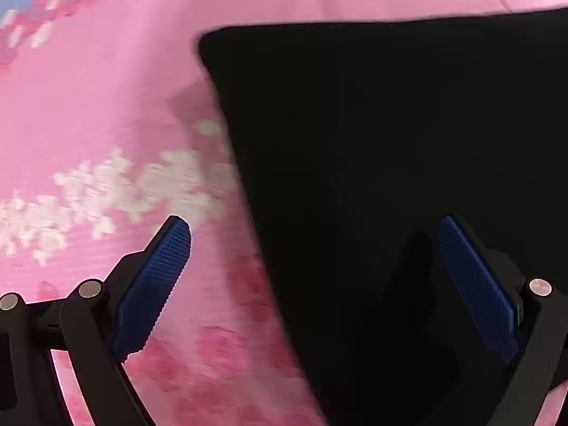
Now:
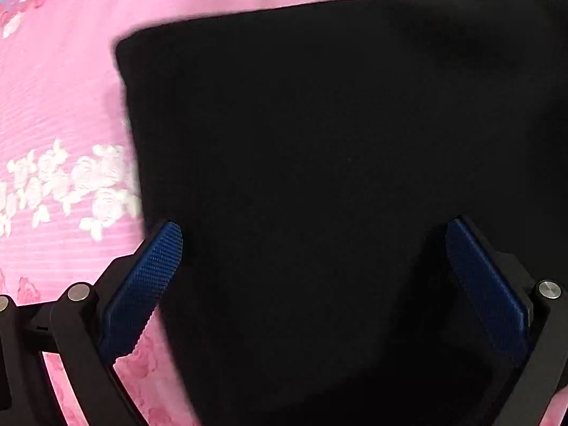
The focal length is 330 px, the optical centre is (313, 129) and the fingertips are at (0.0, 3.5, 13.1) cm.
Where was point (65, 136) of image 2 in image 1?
[125, 144]
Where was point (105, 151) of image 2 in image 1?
[178, 156]
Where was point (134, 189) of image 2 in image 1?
[220, 192]
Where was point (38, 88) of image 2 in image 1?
[84, 96]
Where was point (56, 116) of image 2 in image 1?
[112, 124]
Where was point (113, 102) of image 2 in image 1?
[184, 105]
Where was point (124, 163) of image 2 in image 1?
[201, 167]
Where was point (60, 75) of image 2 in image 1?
[110, 82]
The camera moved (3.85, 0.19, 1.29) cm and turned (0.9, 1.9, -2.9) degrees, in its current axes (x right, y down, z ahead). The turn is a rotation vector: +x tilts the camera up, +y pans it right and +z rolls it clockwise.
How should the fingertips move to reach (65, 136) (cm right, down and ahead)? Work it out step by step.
Same point in image 1: (125, 144)
Lens distortion: too large to triangulate
Depth by eye ≈ 18.5 cm
Right of the camera ≈ -17.5 cm
Down from the camera ≈ 0.5 cm
From the fingertips = (right, down, depth) − fingertips = (-17.5, 0.5, 18.5) − (0.0, 3.5, 13.1) = (-17.5, -3.0, 5.4) cm
Between the fingers? no
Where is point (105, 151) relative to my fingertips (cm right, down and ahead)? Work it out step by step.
Same point in image 1: (178, 156)
Lens distortion: too large to triangulate
Depth by eye ≈ 17.7 cm
Right of the camera ≈ -13.0 cm
Down from the camera ≈ 1.4 cm
From the fingertips = (right, down, depth) − fingertips = (-13.0, 1.4, 17.7) − (0.0, 3.5, 13.1) = (-13.0, -2.1, 4.6) cm
Between the fingers? no
